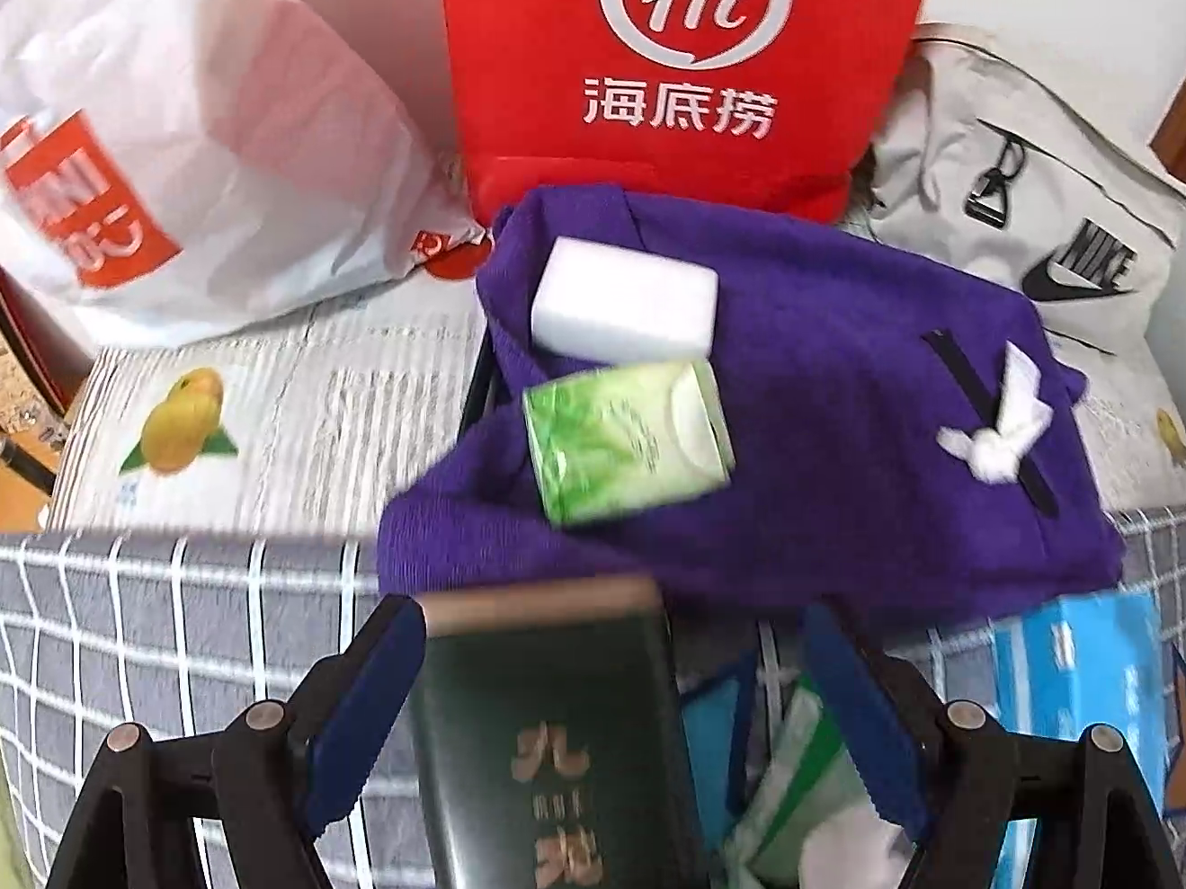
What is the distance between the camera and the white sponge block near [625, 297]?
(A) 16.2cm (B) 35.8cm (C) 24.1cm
C
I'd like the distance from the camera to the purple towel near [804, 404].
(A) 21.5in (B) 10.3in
B
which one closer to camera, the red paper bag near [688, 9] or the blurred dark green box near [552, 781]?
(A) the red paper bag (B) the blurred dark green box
B
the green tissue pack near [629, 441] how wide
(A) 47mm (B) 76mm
B
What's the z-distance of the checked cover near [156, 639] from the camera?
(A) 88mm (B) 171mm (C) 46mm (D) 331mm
B
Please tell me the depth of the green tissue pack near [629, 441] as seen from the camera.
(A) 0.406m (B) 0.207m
B
